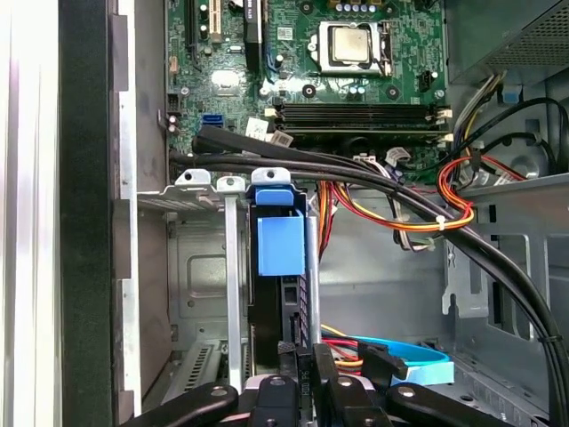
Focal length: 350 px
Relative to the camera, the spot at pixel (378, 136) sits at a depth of 28 cm.
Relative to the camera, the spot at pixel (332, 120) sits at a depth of 30 cm.
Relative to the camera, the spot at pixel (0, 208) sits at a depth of 13 cm.
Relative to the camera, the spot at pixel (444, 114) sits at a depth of 29 cm.
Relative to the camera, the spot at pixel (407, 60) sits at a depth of 31 cm.
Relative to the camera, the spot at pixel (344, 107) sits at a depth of 30 cm.
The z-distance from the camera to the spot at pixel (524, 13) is 23 cm.
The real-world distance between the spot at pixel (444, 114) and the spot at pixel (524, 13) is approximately 8 cm.
